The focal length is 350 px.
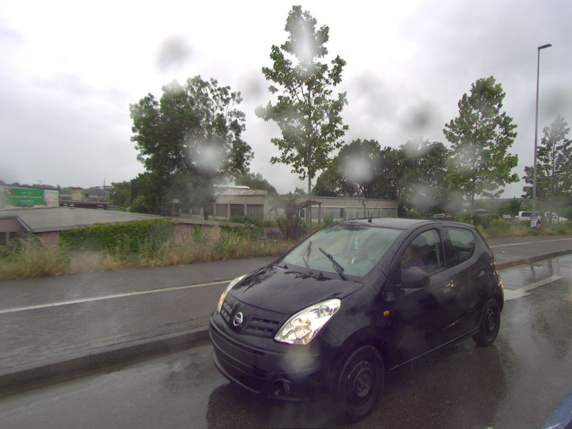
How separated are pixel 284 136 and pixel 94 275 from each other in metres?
8.45

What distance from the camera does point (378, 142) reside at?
76644mm

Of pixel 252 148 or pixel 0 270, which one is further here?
pixel 252 148

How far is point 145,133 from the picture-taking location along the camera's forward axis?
3110 centimetres

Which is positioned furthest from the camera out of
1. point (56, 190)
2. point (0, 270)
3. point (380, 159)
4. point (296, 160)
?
point (380, 159)

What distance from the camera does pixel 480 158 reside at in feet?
62.3

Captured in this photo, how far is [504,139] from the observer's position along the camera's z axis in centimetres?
1918

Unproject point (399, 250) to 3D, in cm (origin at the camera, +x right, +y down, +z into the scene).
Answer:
(121, 36, 373)

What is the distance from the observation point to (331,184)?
250 feet

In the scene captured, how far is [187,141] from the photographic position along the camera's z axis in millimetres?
33714

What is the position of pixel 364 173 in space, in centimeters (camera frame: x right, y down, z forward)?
(1699, -854, 7597)

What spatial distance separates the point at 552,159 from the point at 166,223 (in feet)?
91.5

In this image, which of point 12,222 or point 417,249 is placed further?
point 12,222

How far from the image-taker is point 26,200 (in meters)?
46.9

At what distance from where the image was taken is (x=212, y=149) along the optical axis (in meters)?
35.5

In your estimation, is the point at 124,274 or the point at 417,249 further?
the point at 124,274

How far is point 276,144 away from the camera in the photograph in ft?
45.3

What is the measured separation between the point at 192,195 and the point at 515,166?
24.6 metres

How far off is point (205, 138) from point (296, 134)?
26072 millimetres

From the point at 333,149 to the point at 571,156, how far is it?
24.1 m

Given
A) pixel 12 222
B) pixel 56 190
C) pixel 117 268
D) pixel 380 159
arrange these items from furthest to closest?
pixel 380 159, pixel 56 190, pixel 12 222, pixel 117 268

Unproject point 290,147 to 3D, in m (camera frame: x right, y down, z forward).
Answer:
(0.18, -2.47, 13.44)

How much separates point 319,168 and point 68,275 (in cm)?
801
